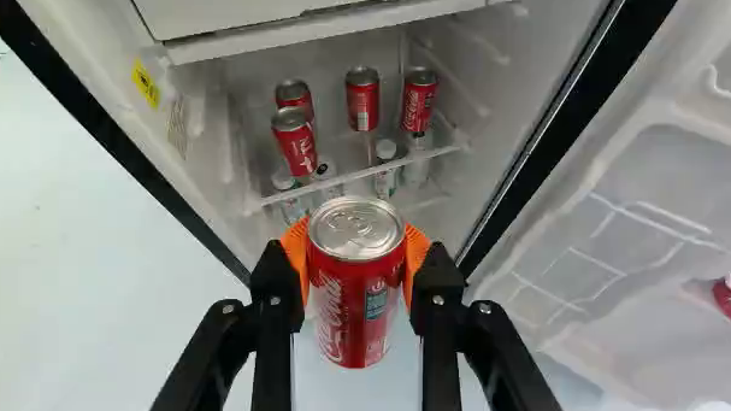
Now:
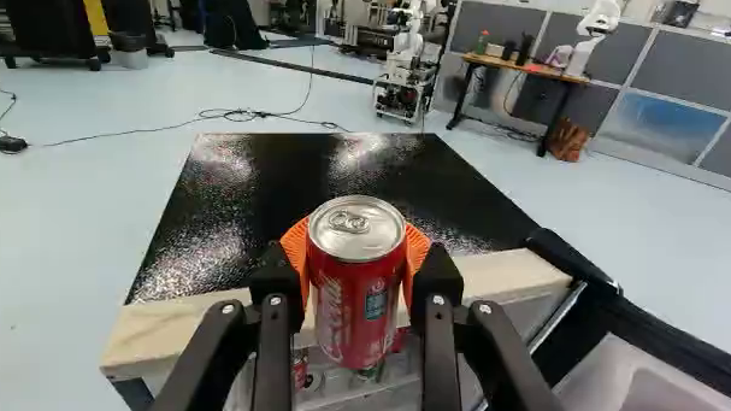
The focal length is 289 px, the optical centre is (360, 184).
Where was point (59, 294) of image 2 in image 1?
[71, 174]
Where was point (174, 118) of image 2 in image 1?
hidden
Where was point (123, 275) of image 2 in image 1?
hidden
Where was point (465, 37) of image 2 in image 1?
out of view
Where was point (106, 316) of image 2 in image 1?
[122, 184]
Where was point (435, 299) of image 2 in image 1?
on the gripper
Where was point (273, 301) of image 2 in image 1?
on the gripper
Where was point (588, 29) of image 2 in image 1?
out of view
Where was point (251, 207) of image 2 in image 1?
out of view
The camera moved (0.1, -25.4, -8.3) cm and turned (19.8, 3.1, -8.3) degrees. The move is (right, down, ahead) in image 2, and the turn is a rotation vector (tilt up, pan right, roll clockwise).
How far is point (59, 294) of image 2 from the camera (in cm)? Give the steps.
In image 1: (71, 174)
Lens distortion: too large to triangulate
Depth by eye ≈ 101.2 cm
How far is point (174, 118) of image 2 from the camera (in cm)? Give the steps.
In image 1: hidden, so can't triangulate
Depth by eye ≈ 239.8 cm
